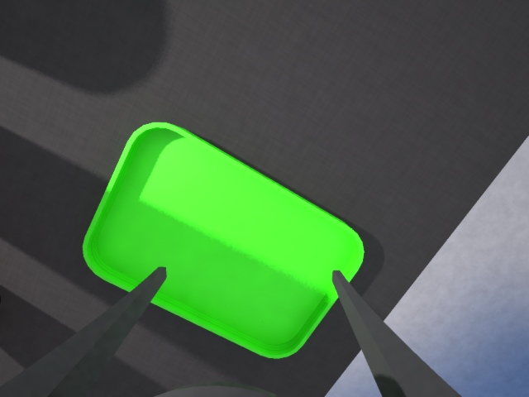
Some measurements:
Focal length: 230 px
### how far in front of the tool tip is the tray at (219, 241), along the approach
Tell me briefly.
4.4 cm along the approach axis.

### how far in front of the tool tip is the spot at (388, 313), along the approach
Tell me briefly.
4.8 cm along the approach axis.

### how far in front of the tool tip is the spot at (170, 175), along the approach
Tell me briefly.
4.4 cm along the approach axis.

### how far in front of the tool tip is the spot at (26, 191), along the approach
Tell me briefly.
4.5 cm along the approach axis.

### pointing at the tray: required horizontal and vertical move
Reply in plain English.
2.8 cm left and 0.2 cm up in the gripper's own frame.

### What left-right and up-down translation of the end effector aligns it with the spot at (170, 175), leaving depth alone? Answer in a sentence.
Correction is 6.3 cm left and 5.7 cm up.

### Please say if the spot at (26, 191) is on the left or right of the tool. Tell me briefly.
Left, judging by the image.

